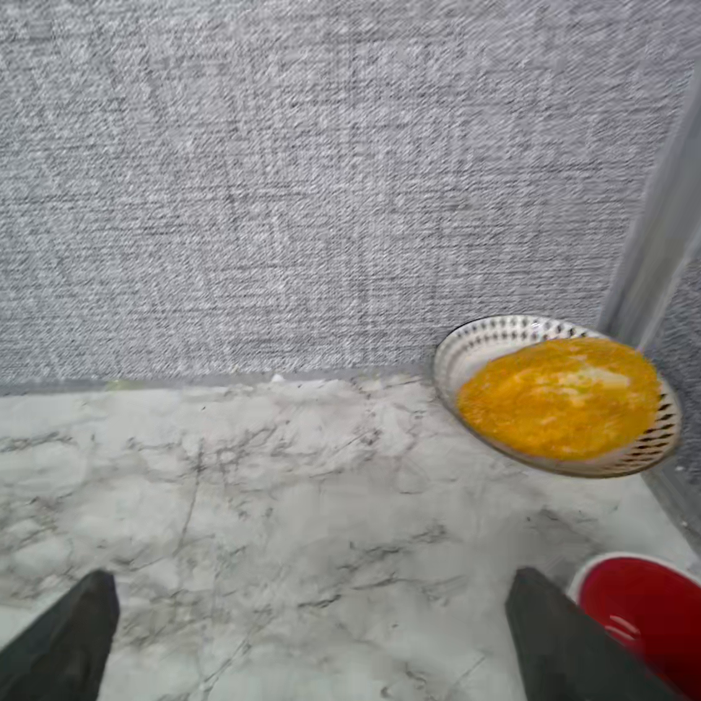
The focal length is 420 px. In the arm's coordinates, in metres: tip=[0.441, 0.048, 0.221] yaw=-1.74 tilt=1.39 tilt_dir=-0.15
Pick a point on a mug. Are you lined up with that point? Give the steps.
Mug: at (685, 636)
Going straight down, the gripper lands: below the picture
Offset right in the picture: about 0.185 m
Offset up in the picture: about 0.051 m
Picture right, in the arm's axes = (cos(yaw), sin(yaw)) = (cos(-1.74), sin(-1.74)) = (-0.168, -0.986)
Picture up, in the arm's axes = (-sin(yaw), cos(yaw)) = (0.986, -0.168)
Move = offset right * picture right + offset up * picture up = 0.185 * (-0.168, -0.986) + 0.051 * (0.986, -0.168) = (0.019, -0.191) m
New position = tip + move = (0.441, 0.048) + (0.019, -0.191) = (0.460, -0.143) m
Length of the move = sqrt(0.019^2 + (-0.191)^2) = 0.192 m
Lined up (within 0.02 m)? 0.192 >= 0.02, so no
